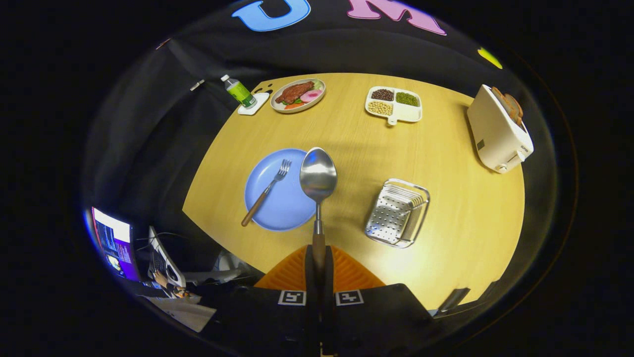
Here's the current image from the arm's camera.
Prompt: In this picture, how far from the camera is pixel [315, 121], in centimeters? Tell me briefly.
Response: Along the camera's viewing axis, pixel [315, 121] is 42.9 cm out.

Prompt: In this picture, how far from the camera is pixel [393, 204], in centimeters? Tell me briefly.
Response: Along the camera's viewing axis, pixel [393, 204] is 28.3 cm out.

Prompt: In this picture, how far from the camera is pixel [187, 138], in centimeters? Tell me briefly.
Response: Along the camera's viewing axis, pixel [187, 138] is 70.1 cm out.

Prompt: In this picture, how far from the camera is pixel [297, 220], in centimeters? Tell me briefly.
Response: Along the camera's viewing axis, pixel [297, 220] is 33.2 cm out.

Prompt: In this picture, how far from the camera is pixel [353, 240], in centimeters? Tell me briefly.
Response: Along the camera's viewing axis, pixel [353, 240] is 29.4 cm out.

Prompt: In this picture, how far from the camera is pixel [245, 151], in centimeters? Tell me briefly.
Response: Along the camera's viewing axis, pixel [245, 151] is 46.4 cm out.

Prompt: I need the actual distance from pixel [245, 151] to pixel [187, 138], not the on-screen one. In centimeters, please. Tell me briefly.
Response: The estimated distance from pixel [187, 138] to pixel [245, 151] is 66.4 cm.

